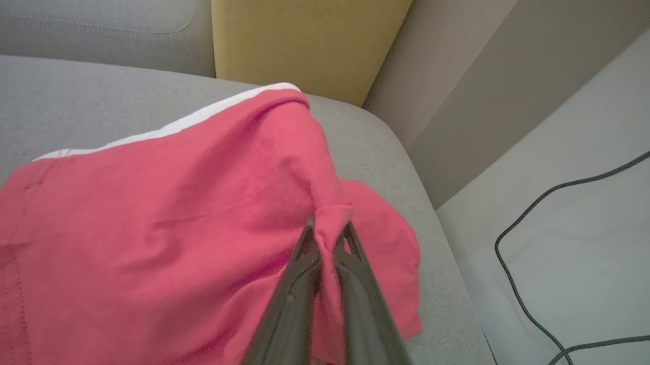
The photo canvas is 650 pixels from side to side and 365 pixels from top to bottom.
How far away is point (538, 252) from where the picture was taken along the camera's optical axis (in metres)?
0.48

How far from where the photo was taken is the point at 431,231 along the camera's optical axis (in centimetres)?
30.0

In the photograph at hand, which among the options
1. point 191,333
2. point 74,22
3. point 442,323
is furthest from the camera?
point 74,22

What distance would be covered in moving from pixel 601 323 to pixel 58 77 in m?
0.84

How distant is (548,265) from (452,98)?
37.6 centimetres

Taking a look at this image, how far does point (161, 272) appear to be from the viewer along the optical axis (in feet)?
0.47

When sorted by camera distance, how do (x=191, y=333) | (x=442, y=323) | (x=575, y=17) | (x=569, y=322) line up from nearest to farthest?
(x=191, y=333) → (x=442, y=323) → (x=575, y=17) → (x=569, y=322)

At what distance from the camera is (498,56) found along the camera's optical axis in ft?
1.06

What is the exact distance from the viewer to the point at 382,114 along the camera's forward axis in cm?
50.0

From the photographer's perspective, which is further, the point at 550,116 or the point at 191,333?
the point at 550,116

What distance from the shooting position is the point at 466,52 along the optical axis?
0.33 m

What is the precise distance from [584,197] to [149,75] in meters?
0.69

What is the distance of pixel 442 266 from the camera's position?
0.27m

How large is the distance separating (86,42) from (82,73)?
0.572 feet

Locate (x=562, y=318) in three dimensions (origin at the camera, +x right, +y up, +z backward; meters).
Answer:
(0.438, -0.215, -0.443)

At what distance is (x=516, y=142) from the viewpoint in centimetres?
50.4

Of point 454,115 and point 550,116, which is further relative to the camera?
point 550,116

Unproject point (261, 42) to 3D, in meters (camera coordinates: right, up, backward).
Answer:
(-0.101, 0.254, -0.392)

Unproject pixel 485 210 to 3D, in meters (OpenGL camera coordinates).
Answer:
(0.373, -0.017, -0.577)

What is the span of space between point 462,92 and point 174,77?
15.71 inches

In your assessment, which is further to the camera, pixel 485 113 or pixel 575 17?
pixel 485 113

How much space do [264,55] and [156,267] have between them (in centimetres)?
38.7

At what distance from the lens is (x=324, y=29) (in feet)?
1.28
